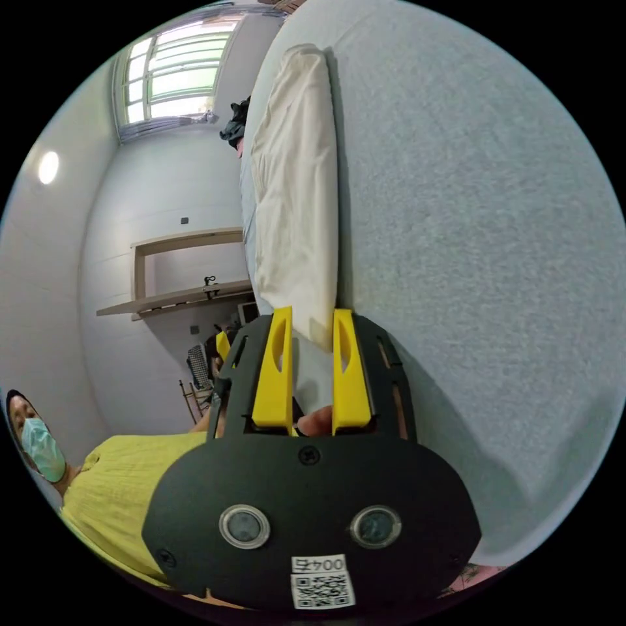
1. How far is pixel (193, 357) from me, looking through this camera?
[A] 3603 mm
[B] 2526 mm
[B]
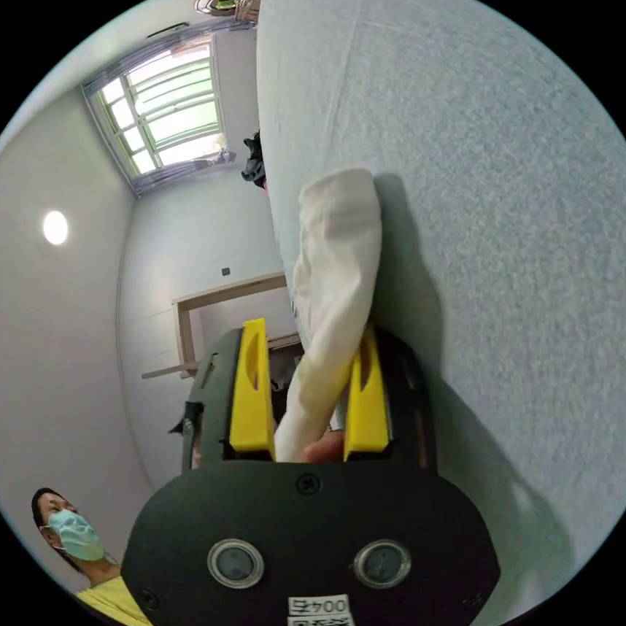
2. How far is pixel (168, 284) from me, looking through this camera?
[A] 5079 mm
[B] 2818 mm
[B]
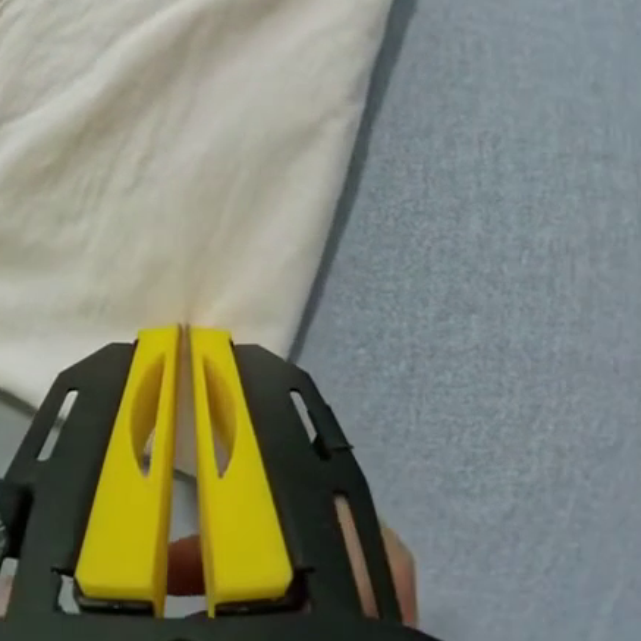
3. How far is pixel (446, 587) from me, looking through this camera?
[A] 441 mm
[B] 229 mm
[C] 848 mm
[B]
